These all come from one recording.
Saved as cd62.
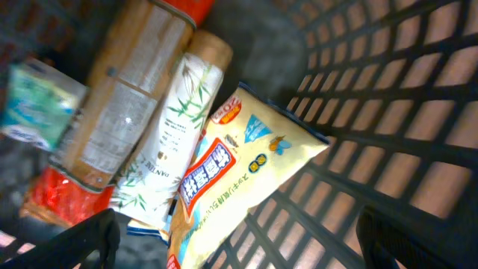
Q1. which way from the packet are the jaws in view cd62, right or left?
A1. right

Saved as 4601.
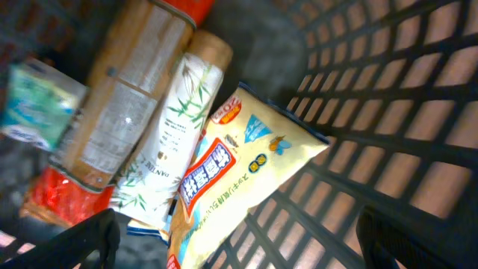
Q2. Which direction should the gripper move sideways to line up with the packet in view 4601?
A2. left

